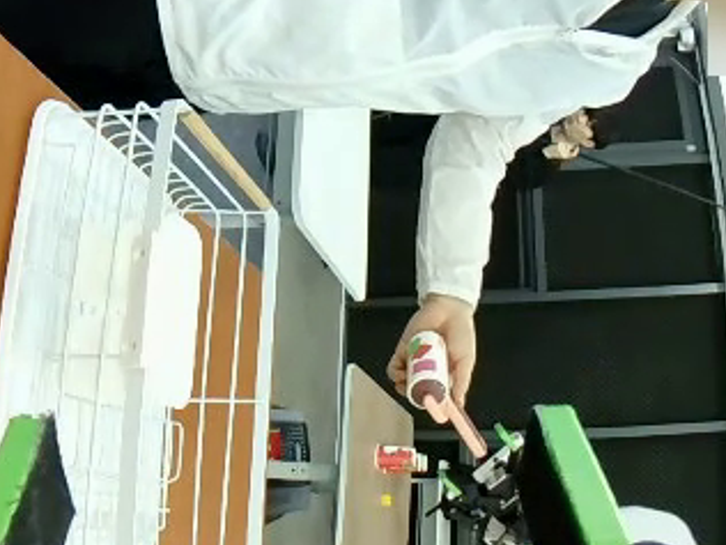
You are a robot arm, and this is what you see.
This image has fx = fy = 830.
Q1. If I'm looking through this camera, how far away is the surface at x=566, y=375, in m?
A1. about 4.06 meters

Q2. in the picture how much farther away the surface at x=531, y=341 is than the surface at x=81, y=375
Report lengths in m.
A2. about 3.39 meters

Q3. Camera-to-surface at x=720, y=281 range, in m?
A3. about 3.98 meters

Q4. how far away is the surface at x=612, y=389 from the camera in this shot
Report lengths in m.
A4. about 3.99 meters

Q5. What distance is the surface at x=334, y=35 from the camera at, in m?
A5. about 0.81 meters

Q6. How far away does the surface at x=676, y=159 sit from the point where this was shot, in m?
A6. about 4.16 meters

